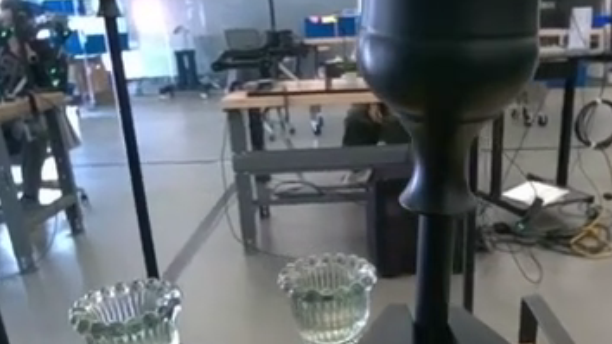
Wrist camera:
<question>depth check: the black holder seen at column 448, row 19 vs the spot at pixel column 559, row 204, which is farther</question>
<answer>spot at pixel column 559, row 204</answer>
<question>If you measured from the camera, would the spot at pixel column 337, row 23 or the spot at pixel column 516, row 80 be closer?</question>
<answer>spot at pixel column 516, row 80</answer>
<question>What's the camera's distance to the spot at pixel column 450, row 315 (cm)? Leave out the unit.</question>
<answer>9</answer>
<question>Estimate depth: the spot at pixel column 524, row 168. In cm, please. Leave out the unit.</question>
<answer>365</answer>
